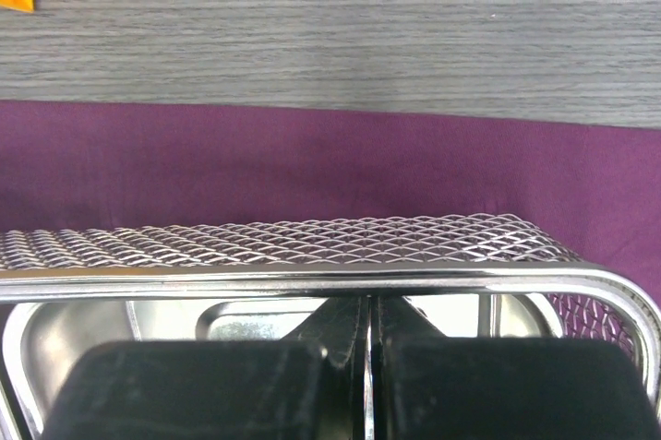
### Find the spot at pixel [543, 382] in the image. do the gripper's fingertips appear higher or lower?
Higher.

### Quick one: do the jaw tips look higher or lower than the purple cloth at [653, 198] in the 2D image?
Lower.

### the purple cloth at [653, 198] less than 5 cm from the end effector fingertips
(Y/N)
N.

